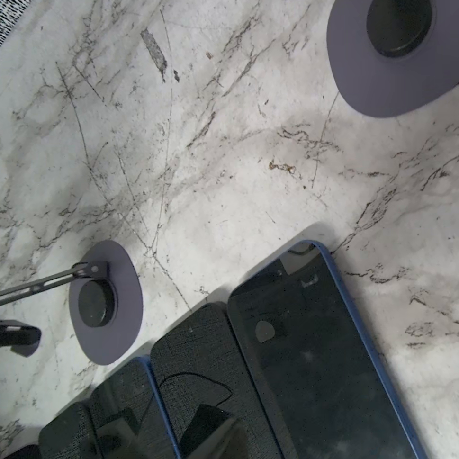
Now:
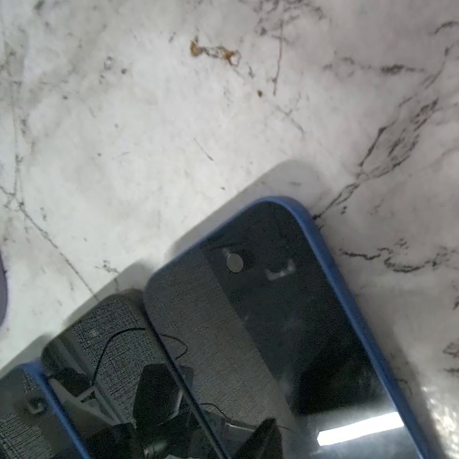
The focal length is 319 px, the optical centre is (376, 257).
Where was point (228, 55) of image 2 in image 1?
[289, 168]
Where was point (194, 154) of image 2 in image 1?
[265, 220]
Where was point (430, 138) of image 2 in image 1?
[393, 207]
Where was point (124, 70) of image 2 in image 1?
[231, 176]
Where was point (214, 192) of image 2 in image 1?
[274, 241]
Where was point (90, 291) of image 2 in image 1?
[188, 307]
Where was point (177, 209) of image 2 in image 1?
[251, 252]
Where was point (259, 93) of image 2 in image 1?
[304, 187]
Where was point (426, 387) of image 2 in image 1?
[395, 357]
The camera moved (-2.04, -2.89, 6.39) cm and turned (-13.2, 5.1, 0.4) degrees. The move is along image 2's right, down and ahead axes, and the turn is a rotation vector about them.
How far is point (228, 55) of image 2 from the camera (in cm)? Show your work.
In image 1: (289, 168)
Lens distortion: small, but non-square pixels can throw off triangulation
Estimated depth ~ 9.8 cm
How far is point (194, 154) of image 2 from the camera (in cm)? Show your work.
In image 1: (265, 220)
Lens distortion: small, but non-square pixels can throw off triangulation
Estimated depth ~ 10.8 cm
